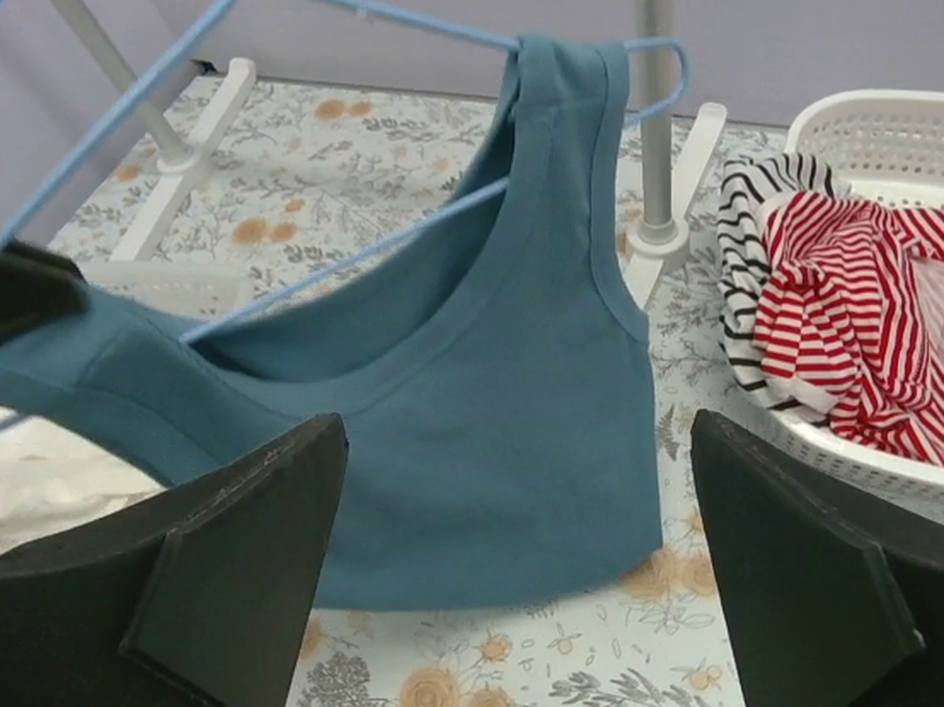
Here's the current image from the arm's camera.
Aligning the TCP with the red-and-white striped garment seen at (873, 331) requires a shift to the right.
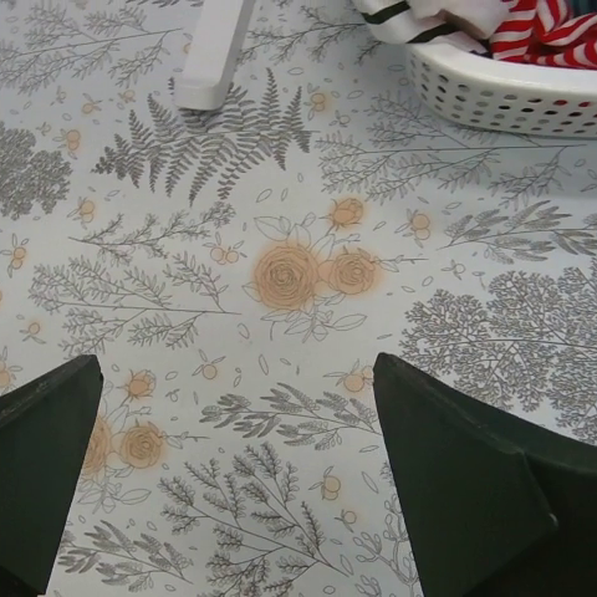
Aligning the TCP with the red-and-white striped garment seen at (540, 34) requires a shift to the right.
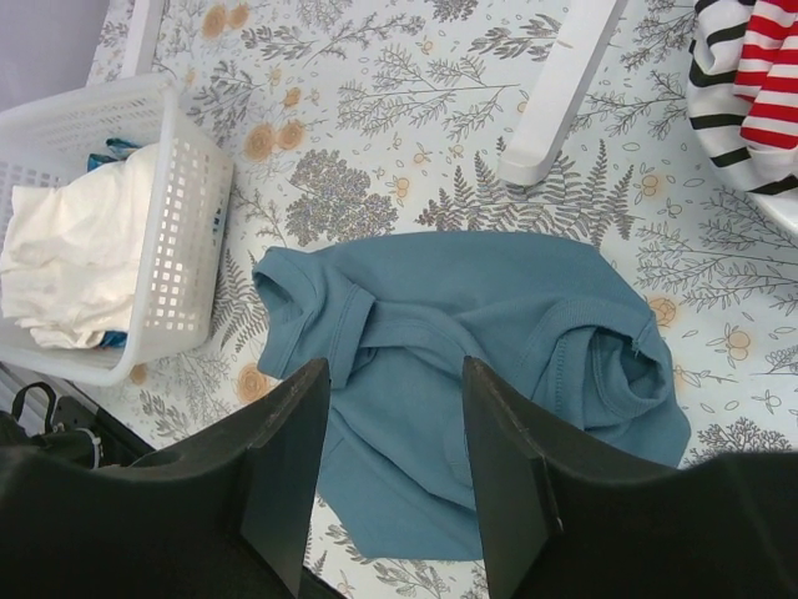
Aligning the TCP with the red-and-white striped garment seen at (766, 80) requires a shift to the right.
